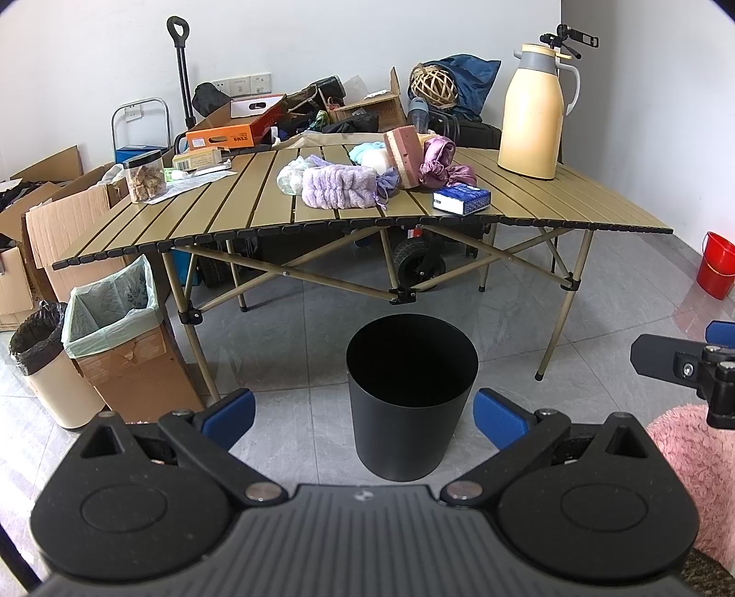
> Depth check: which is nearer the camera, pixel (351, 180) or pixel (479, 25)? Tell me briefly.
Pixel (351, 180).
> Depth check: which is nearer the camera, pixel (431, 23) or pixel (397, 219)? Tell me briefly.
Pixel (397, 219).
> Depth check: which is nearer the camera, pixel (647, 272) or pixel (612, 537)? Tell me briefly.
Pixel (612, 537).
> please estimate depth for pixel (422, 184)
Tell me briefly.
Pixel (422, 184) sits about 21.9 inches away.
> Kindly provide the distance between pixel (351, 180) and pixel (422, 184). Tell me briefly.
Around 6.6 inches, point to point.
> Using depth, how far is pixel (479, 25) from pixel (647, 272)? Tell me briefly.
Approximately 58.2 inches.
